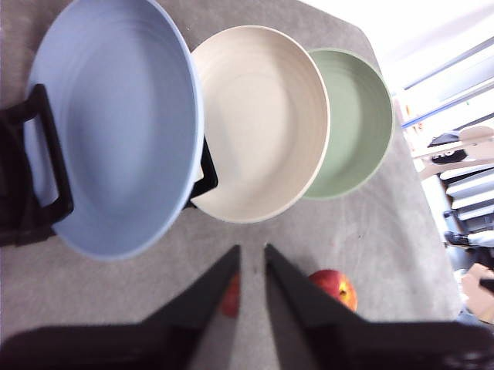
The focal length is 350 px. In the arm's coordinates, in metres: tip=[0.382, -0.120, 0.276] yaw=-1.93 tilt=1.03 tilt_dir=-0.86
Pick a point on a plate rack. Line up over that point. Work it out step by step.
Plate rack: at (31, 177)
Spot straight below the gripper: (64, 333)
Offset right in the image ≈ -0.063 m
Offset up in the image ≈ 0.119 m
Image right, in the arm's axes = (cos(yaw), sin(yaw)) = (cos(-1.93), sin(-1.93)) = (-0.352, -0.936)
Image up, in the arm's axes = (-sin(yaw), cos(yaw)) = (0.936, -0.352)
Move = offset right × image right + offset up × image up = -0.063 × (-0.352, -0.936) + 0.119 × (0.936, -0.352) = (0.134, 0.017) m
Goal = tip + move = (0.382, -0.120) + (0.134, 0.017) = (0.516, -0.103) m
Length of the move = √(0.134² + 0.017²) = 0.135 m
Lined up already (within 0.02 m)? 0.135 ≥ 0.02, so no
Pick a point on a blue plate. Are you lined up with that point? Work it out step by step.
Blue plate: at (116, 131)
Spot straight below the gripper: (64, 333)
Offset right in the image ≈ -0.021 m (as if seen from straight overhead; perspective puts the point's pixel right of the landing spot)
Offset up in the image ≈ 0.141 m
Image right, in the arm's axes = (cos(yaw), sin(yaw)) = (cos(-1.93), sin(-1.93)) = (-0.352, -0.936)
Image up, in the arm's axes = (-sin(yaw), cos(yaw)) = (0.936, -0.352)
Move = offset right × image right + offset up × image up = -0.021 × (-0.352, -0.936) + 0.141 × (0.936, -0.352) = (0.139, -0.030) m
Goal = tip + move = (0.382, -0.120) + (0.139, -0.030) = (0.521, -0.150) m
Length of the move = √(0.139² + (-0.030)²) = 0.142 m
Lined up (within 0.02 m)? 0.142 ≥ 0.02, so no
